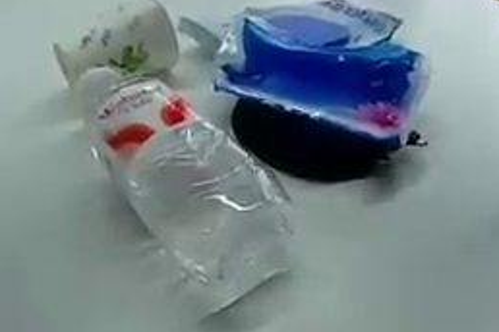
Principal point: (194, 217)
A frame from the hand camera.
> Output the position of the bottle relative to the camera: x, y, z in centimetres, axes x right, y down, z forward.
(0.0, -0.7, 17.8)
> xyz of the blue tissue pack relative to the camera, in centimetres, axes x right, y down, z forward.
(8.4, -9.6, 25.1)
